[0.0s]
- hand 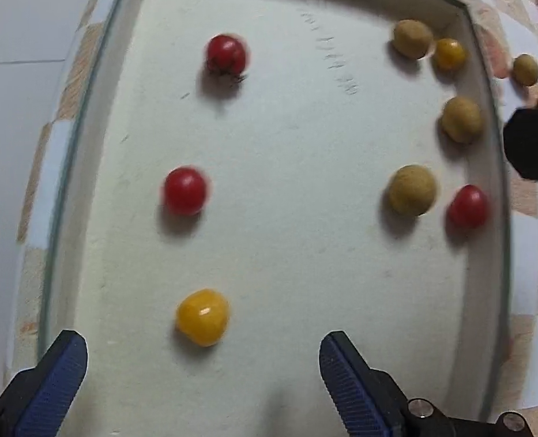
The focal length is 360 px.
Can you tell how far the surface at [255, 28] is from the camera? 17.9 cm
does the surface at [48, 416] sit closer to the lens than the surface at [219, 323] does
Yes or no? Yes
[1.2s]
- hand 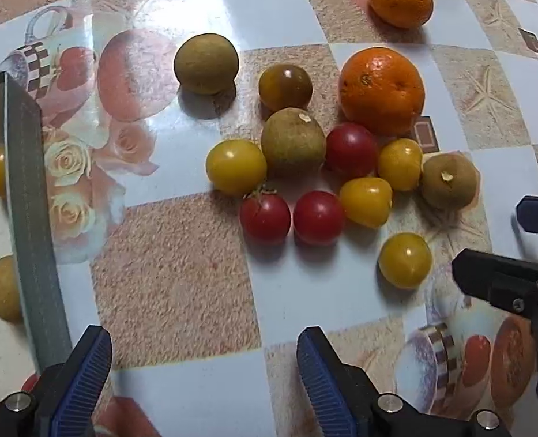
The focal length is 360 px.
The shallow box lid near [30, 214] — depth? 11.1 cm
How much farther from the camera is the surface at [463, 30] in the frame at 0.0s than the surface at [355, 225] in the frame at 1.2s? 4.1 cm
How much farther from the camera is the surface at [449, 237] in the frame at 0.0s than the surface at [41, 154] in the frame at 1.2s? 4.9 cm
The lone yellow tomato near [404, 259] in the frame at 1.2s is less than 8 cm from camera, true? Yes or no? No
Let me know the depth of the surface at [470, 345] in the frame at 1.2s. 15.0 cm
